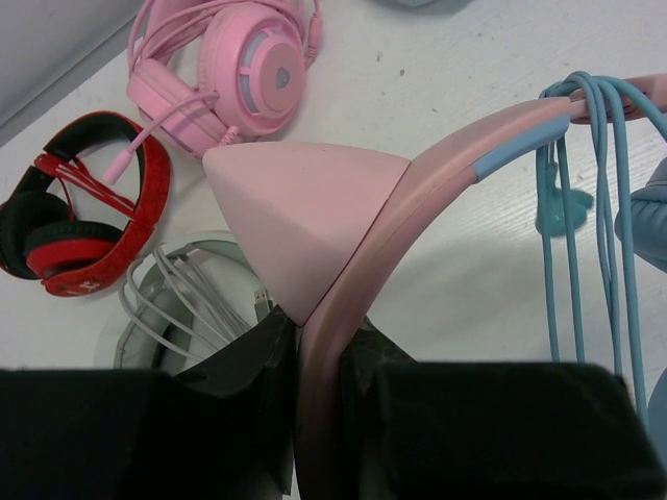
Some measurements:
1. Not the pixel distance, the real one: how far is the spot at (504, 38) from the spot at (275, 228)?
Approximately 33.8 centimetres
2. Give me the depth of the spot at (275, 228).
Approximately 9.3 centimetres
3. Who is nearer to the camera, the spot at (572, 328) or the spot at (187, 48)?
The spot at (572, 328)
